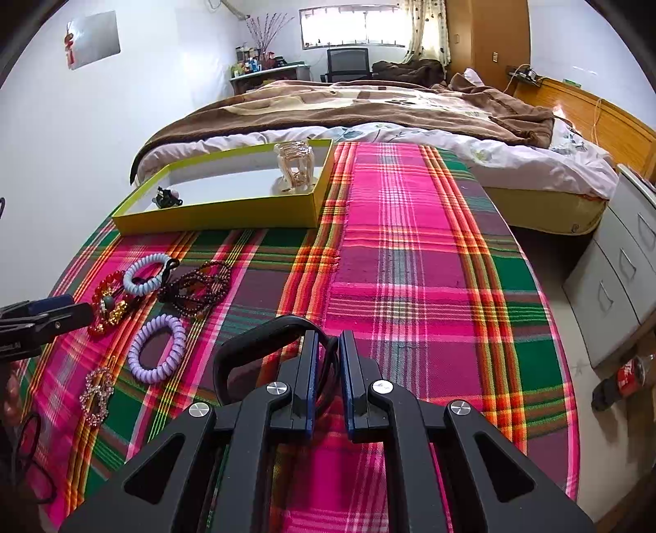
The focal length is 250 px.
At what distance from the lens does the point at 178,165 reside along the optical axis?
33.4 cm

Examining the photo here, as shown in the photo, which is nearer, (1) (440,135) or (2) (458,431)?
(2) (458,431)

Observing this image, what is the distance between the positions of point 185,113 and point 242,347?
2.18m

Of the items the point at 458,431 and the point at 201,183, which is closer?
the point at 458,431

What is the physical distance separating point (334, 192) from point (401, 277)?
13.3 cm

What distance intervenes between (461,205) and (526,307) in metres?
0.13

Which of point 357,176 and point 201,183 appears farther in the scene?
point 201,183

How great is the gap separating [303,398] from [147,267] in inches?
8.74

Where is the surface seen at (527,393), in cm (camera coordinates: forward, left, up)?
(10.1, -11.9, -7.0)

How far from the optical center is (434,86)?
1434 mm

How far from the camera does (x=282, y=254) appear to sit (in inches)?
7.85

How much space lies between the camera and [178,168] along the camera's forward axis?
0.34m

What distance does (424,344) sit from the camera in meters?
0.14

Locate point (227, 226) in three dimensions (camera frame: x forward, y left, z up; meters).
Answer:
(0.229, 0.095, 0.047)

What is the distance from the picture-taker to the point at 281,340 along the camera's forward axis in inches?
4.76

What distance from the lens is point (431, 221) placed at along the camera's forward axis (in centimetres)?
21.3

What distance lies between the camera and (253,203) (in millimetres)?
203
